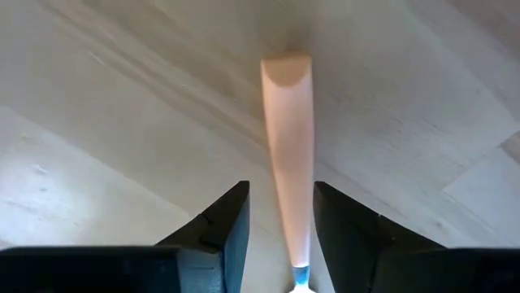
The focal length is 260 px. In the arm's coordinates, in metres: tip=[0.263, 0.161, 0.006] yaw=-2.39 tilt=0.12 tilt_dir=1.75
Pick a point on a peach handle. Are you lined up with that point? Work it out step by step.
Peach handle: pixel (288, 146)
Spot straight below the gripper: (286, 183)
Error right in the image ≈ 0.000 m
Error up in the image ≈ 0.019 m
Image right, in the arm's axes = (cos(yaw), sin(yaw)) = (cos(-2.39), sin(-2.39)) = (-0.731, -0.683)
Image up, in the arm's axes = (-sin(yaw), cos(yaw)) = (0.683, -0.731)
Move = error right * image right + error up * image up = 0.000 * (-0.731, -0.683) + 0.019 * (0.683, -0.731) = (0.013, -0.014) m
Target = tip + move = (0.263, 0.161) + (0.013, -0.014) = (0.276, 0.147) m
Length of the move = sqrt(0.013^2 + (-0.014)^2) = 0.019 m
Lined up (within 0.02 m)? 0.019 < 0.02, so yes
